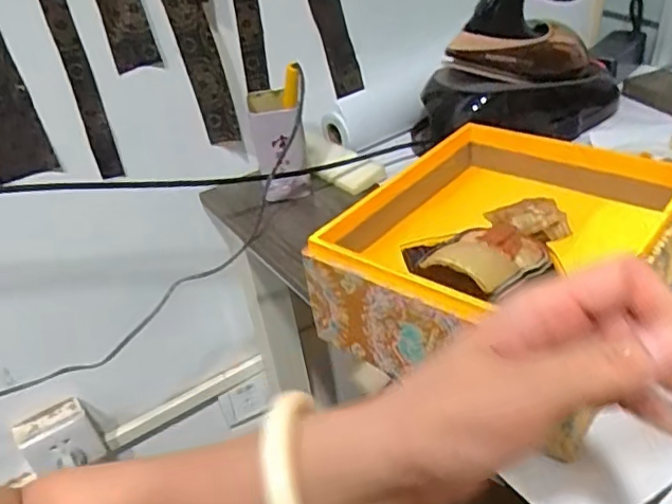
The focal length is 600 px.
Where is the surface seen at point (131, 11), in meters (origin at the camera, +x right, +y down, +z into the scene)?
(-0.201, -0.238, 0.596)

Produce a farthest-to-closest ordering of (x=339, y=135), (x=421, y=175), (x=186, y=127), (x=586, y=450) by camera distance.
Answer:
(x=339, y=135) → (x=186, y=127) → (x=421, y=175) → (x=586, y=450)

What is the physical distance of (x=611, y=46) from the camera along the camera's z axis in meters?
0.979

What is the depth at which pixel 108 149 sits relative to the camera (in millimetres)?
686

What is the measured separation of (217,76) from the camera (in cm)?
65.1

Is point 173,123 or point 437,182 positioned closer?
point 437,182

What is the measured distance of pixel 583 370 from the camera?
0.206 m

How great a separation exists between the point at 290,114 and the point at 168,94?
0.137 meters

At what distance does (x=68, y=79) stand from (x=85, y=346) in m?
0.343

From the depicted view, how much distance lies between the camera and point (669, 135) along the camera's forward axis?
74.9 cm

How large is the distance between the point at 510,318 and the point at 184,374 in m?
0.715

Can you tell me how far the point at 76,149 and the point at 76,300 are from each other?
182mm

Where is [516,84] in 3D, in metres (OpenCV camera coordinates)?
(0.218, -0.202, 0.724)

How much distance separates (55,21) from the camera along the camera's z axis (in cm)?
56.5

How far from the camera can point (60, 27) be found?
1.875 ft

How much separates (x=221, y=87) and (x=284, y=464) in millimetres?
497

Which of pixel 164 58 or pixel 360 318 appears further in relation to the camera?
pixel 164 58

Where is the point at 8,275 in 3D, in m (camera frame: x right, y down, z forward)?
(-0.361, 0.026, 0.667)

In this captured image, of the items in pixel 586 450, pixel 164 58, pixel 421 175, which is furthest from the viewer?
pixel 164 58

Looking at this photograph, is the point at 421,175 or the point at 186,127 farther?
the point at 186,127

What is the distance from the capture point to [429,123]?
795 mm

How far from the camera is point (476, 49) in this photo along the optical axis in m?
0.711

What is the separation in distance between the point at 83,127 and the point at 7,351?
28.7 cm
